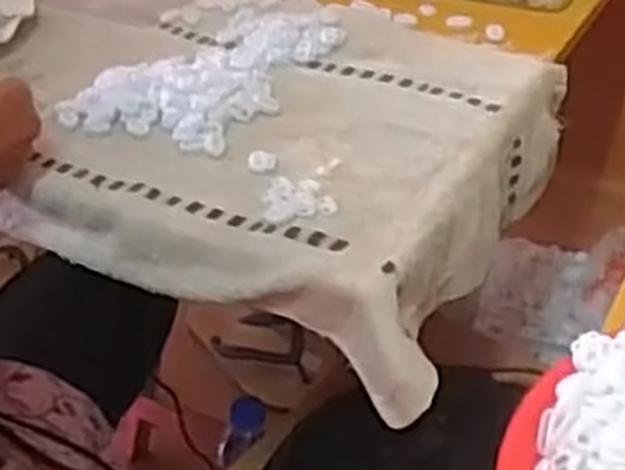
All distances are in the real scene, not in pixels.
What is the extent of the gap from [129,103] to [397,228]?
243 millimetres

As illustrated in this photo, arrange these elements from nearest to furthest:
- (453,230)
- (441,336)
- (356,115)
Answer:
1. (453,230)
2. (356,115)
3. (441,336)

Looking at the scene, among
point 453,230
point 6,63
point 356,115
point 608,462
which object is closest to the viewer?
point 608,462

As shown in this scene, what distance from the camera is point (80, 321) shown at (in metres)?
0.769

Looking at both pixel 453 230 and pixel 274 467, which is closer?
pixel 453 230

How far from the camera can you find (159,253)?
0.677 metres

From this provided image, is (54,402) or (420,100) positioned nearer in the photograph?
(54,402)

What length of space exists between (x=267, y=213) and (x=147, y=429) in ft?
1.777

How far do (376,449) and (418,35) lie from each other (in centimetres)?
32.7

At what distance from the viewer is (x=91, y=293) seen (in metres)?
0.772

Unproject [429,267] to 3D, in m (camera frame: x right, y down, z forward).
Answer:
(0.074, 0.020, 0.664)

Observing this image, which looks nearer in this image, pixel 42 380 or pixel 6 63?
pixel 42 380

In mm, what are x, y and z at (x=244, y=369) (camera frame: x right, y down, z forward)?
(-80, 158, 1234)

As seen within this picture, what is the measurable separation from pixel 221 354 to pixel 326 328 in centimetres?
60.3

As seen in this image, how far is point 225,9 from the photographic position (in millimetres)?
883

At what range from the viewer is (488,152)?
713 millimetres

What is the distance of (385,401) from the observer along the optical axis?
0.641 metres

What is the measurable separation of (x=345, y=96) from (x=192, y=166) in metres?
0.135

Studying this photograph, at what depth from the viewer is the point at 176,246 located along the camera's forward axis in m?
0.671

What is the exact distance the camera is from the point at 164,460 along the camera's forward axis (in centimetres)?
115.9

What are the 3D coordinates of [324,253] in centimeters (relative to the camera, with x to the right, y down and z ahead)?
(0.7, 1.1, 64.4)

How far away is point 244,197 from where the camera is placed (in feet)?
2.249

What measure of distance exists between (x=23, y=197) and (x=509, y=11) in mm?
420
